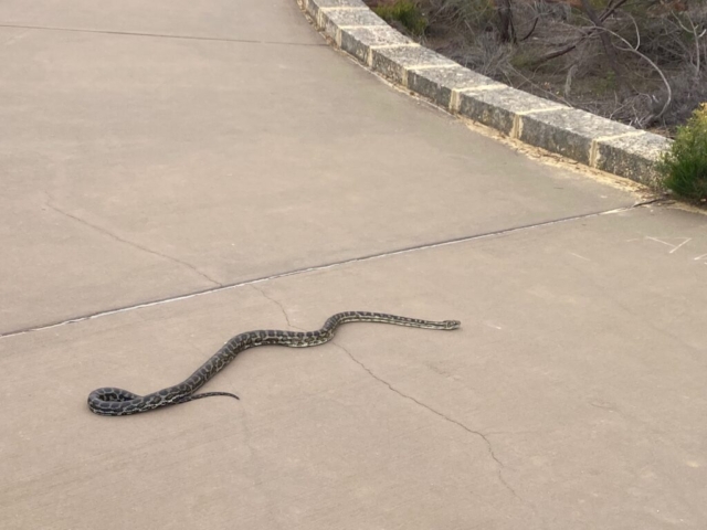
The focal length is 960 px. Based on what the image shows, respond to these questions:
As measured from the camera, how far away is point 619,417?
5.59m

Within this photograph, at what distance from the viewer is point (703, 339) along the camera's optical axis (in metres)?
6.52

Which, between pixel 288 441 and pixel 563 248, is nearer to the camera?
pixel 288 441

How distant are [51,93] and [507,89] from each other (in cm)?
522

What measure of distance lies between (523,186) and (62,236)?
4.32 metres

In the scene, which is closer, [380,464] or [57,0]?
[380,464]

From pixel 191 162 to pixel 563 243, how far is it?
354 centimetres

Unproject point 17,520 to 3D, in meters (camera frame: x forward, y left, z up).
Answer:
(4.48, 1.56, -1.19)

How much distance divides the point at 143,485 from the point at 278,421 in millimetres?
909

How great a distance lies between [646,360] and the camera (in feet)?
20.5

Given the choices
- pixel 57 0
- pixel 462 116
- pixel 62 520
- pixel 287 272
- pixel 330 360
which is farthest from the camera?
pixel 57 0

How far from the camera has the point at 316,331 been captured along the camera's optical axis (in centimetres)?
629

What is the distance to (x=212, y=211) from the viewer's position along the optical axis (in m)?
8.16

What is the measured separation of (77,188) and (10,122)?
1833 mm

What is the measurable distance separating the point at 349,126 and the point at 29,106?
3.36 meters

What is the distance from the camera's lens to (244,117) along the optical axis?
34.1ft

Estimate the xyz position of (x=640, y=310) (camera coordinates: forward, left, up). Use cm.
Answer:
(690, -205, -33)

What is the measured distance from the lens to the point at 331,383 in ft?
19.1

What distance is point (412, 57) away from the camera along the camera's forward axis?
12305 mm

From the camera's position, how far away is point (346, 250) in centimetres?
764

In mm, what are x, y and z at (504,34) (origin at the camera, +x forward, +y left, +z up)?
(16000, -2504, 3824)

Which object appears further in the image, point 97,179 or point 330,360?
point 97,179

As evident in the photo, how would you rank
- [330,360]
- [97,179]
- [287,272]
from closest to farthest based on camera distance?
1. [330,360]
2. [287,272]
3. [97,179]
